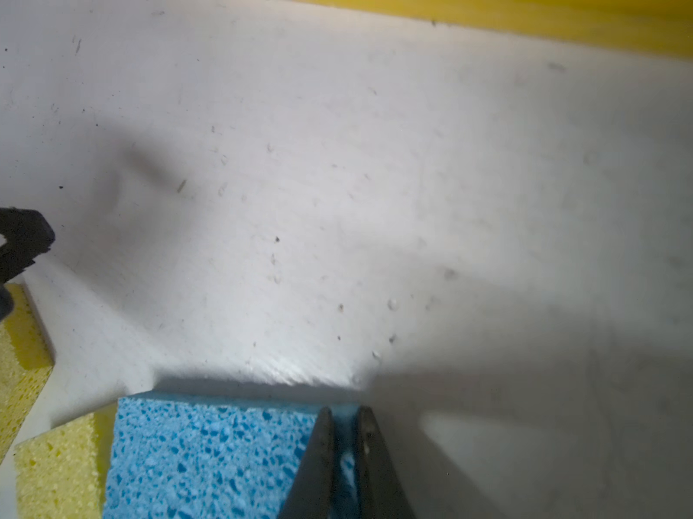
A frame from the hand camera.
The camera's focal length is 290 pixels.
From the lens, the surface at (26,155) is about 21.6 centimetres away.
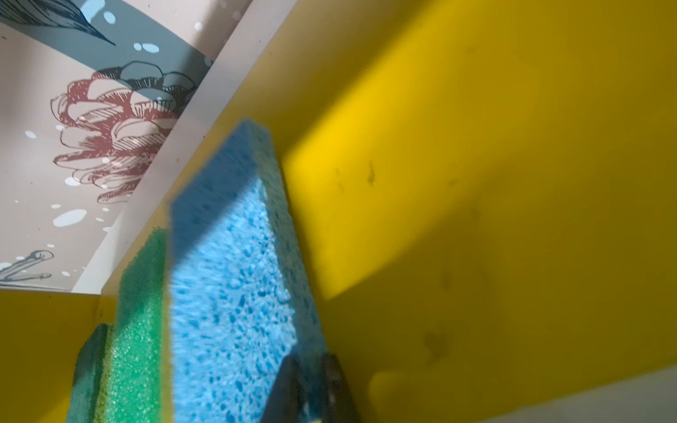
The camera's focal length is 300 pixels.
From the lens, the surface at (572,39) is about 7.5 centimetres away.
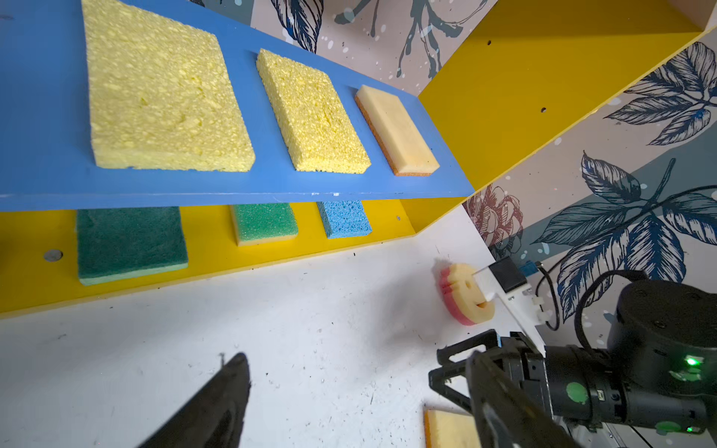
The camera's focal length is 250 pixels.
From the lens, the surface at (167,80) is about 15.7 centimetres away.
